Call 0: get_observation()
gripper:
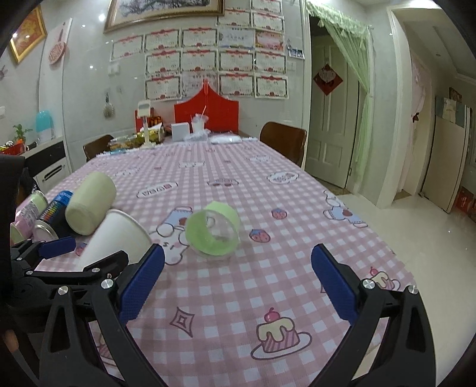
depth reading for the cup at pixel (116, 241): 147 mm.
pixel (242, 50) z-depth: 1053 mm.
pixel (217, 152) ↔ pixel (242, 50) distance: 1000 mm.
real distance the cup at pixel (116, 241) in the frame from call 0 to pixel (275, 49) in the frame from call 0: 1549 mm.
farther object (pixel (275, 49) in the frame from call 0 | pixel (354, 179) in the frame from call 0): Pixel (354, 179) in the frame from call 0.
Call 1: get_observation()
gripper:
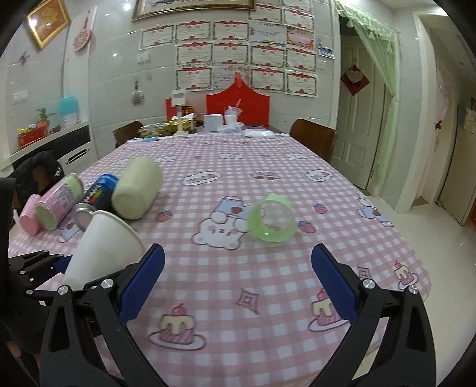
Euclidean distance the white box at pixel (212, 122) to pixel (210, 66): 557 mm.
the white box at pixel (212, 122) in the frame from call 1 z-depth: 914 mm.
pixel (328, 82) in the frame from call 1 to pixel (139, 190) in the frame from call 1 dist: 1561 mm.
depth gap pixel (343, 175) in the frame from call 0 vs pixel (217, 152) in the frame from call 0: 1338 mm.
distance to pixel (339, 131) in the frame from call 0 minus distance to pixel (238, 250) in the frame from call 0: 1629 mm.
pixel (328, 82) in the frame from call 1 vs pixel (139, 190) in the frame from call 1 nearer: Pixel (139, 190) in the frame from call 1.
